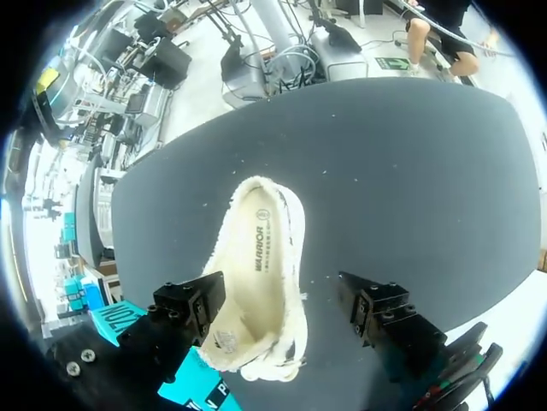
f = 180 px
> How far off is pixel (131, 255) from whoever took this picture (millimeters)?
about 382 millimeters
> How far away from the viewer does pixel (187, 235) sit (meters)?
about 0.296 meters
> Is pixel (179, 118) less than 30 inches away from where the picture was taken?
no
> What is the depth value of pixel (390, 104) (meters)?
about 0.199 meters
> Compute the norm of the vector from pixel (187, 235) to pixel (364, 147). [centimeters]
about 31.5 centimeters
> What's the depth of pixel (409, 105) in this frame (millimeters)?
about 185 millimeters
